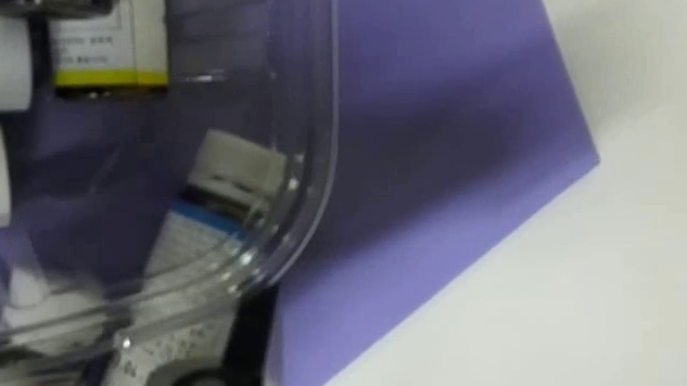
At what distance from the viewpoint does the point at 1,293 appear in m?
0.18

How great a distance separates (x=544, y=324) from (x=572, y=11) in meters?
0.10

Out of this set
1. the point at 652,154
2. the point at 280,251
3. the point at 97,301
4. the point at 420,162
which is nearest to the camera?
the point at 97,301

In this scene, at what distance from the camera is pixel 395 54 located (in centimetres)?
22.2

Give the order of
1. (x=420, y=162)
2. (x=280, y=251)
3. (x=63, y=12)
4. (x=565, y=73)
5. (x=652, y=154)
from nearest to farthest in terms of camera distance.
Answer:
(x=63, y=12)
(x=280, y=251)
(x=420, y=162)
(x=565, y=73)
(x=652, y=154)

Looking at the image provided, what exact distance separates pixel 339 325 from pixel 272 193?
0.180 ft

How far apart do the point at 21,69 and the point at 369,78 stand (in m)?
0.09

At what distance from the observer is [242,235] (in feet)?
0.59

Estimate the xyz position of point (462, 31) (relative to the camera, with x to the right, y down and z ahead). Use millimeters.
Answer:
(34, -46, 231)

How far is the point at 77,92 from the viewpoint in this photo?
16.8 cm

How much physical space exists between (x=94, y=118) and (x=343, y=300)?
8.4cm

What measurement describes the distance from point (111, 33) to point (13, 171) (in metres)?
0.04

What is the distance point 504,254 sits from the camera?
24.8 cm

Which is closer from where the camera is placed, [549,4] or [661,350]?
[549,4]

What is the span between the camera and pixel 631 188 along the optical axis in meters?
0.27

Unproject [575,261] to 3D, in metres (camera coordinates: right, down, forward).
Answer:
(0.077, 0.023, 0.263)

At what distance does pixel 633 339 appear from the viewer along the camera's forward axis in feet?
0.92

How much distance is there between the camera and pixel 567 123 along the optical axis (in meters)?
0.25

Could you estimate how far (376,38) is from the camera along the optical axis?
0.717 feet

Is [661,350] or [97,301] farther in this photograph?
[661,350]

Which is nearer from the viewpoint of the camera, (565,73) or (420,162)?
(420,162)

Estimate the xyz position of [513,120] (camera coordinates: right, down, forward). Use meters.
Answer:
(0.052, -0.022, 0.244)

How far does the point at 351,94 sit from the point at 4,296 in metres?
0.10
